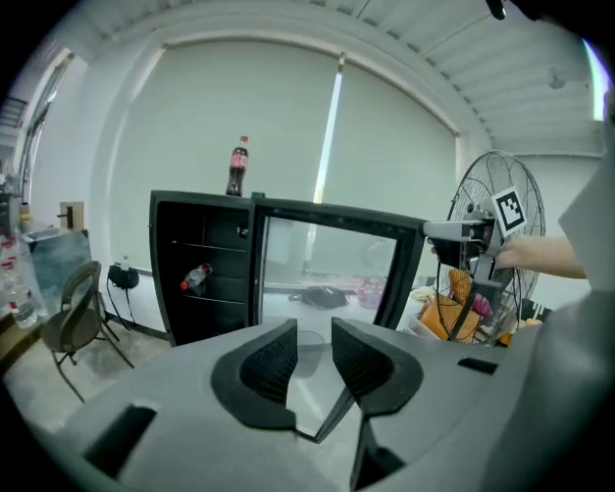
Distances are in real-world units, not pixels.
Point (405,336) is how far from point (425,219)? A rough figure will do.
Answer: As the crow flies, point (425,219) to point (405,336) is 170cm.
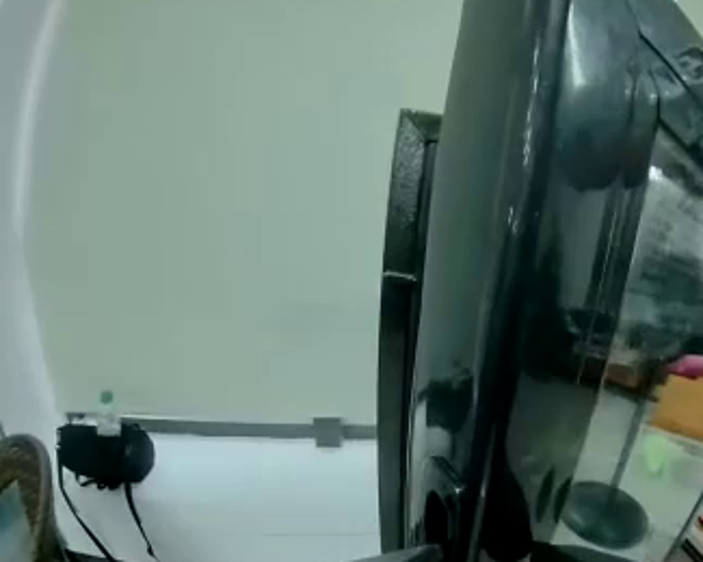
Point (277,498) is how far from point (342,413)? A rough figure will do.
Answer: As the crow flies, point (342,413) to point (277,498) is 29cm.
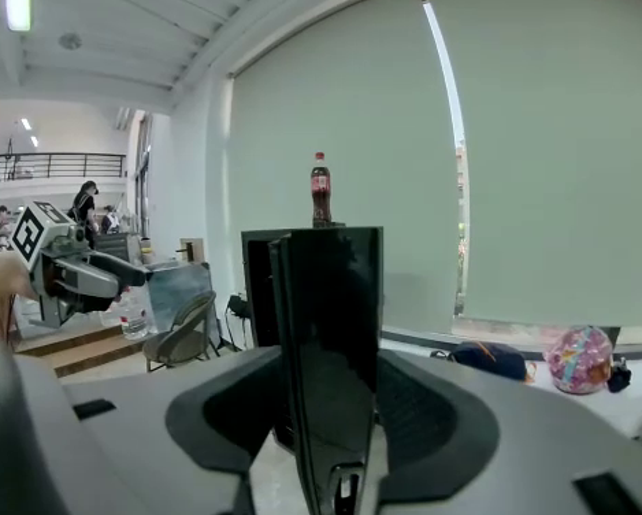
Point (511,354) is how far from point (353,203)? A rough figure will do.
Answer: As the crow flies, point (353,203) to point (511,354) is 105cm.
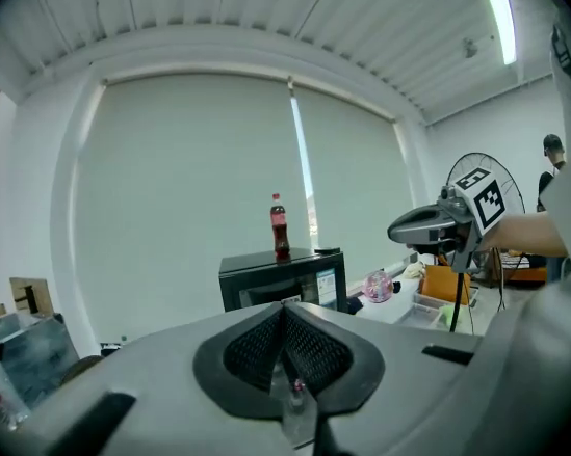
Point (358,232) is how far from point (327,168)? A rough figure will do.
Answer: As the crow flies, point (327,168) to point (358,232) is 64cm.
